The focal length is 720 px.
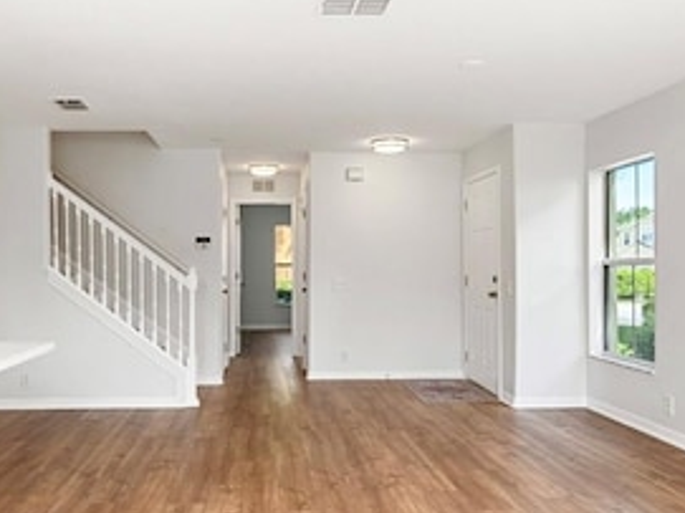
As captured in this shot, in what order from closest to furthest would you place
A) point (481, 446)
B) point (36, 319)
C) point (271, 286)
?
point (481, 446) < point (36, 319) < point (271, 286)

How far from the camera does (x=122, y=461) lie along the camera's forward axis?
176 inches

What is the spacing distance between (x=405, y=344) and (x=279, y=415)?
2256 mm

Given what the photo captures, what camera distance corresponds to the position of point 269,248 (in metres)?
13.7

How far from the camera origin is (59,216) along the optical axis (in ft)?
20.8

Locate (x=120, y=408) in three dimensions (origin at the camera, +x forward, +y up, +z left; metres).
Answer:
(6.07, -1.32, 1.95)

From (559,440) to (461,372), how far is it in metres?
2.67

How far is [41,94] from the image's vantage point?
4.88 metres

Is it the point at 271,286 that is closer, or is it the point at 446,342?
the point at 446,342

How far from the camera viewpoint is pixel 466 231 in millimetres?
7721

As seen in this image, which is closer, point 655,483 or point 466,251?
point 655,483

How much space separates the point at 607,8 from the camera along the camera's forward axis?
353cm

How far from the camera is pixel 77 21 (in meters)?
3.41

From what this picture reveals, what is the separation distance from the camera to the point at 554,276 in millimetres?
6316

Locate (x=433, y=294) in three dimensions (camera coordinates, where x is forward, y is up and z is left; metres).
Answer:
(7.88, -0.41, -0.95)

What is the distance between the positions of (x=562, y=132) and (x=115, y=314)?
4190 mm

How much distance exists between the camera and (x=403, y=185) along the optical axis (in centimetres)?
787

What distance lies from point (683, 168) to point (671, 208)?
294mm

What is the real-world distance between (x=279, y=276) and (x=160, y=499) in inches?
399

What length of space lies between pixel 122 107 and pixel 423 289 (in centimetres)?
389

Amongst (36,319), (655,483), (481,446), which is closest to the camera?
(655,483)

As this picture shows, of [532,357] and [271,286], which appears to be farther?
[271,286]

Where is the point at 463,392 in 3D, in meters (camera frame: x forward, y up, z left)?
(6.97, -1.30, -1.12)
